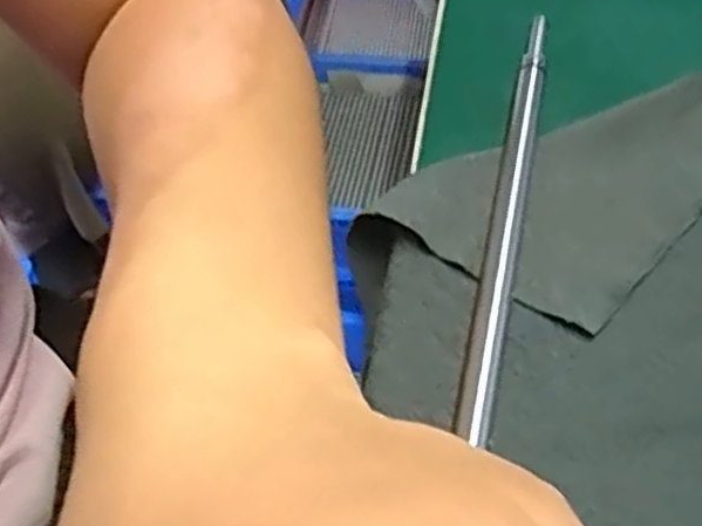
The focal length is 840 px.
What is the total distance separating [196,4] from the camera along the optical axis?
10.04 inches

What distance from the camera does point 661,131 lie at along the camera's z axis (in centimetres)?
22.3

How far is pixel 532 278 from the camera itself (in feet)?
0.643

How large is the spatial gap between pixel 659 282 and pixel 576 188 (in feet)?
0.119

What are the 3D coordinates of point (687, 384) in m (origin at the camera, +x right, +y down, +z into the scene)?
(0.073, 0.026, 0.172)

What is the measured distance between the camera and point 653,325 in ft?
0.602

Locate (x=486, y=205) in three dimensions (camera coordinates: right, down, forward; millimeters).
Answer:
(35, -14, 213)

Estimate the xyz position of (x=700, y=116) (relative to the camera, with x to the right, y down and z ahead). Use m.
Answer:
(0.094, -0.039, 0.225)

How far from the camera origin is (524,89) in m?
0.236

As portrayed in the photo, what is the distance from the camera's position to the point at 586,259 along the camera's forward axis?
0.200 metres

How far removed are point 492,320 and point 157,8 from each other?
13.7 cm

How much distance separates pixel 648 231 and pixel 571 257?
0.021 metres

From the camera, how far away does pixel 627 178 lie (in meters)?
0.214

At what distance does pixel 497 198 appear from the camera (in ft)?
0.690

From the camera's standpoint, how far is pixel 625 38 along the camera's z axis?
537 mm

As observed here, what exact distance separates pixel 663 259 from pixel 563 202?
0.030m

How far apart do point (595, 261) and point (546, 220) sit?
0.017m
